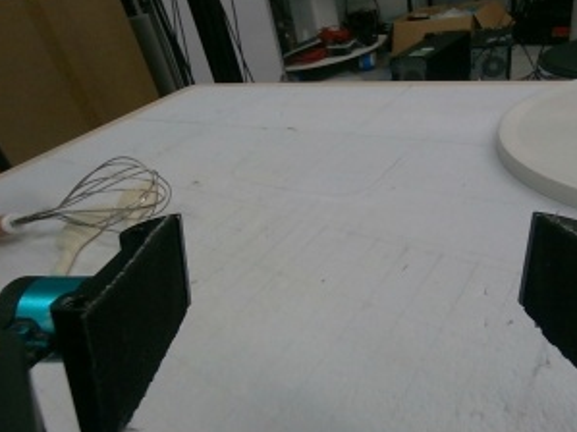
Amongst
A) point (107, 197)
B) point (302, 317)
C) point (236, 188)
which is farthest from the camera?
point (107, 197)

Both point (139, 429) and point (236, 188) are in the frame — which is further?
point (236, 188)

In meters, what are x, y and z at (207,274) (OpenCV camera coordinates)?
(-0.049, 0.036, 0.258)

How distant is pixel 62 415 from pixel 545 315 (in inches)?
8.05

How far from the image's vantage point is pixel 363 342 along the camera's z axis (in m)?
0.186

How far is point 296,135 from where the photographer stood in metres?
0.417

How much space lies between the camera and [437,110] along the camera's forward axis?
382 mm

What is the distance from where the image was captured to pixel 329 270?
0.232m

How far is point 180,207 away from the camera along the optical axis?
1.133ft

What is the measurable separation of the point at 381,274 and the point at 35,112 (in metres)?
2.008

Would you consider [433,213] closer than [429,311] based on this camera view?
No

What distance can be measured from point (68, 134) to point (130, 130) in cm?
157.3

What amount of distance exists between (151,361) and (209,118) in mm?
489

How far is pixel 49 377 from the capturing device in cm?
22.0

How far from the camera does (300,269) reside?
0.787ft

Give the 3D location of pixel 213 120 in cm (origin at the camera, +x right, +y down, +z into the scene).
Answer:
(-9.2, -11.8, 52.5)

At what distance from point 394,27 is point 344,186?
2611mm

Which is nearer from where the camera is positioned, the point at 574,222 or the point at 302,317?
the point at 574,222

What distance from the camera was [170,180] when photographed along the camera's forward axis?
40.0 centimetres

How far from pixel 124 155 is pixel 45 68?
64.80 inches

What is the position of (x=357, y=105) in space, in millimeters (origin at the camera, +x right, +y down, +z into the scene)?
(75, -119, 449)

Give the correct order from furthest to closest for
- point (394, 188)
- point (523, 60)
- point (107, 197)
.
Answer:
point (523, 60) > point (107, 197) > point (394, 188)

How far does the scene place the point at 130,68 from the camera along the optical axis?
2.074 meters
